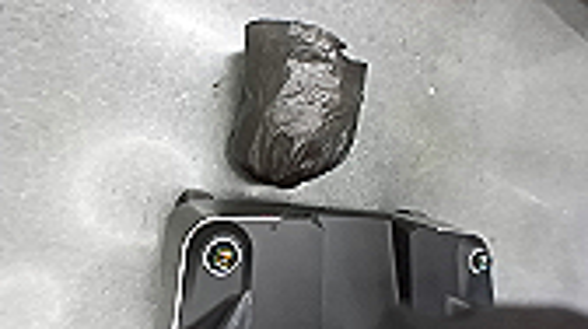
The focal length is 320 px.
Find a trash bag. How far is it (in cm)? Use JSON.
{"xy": [295, 113], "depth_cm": 62.1}
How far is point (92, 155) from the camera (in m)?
0.673
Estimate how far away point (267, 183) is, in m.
0.685
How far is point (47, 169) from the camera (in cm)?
64.6
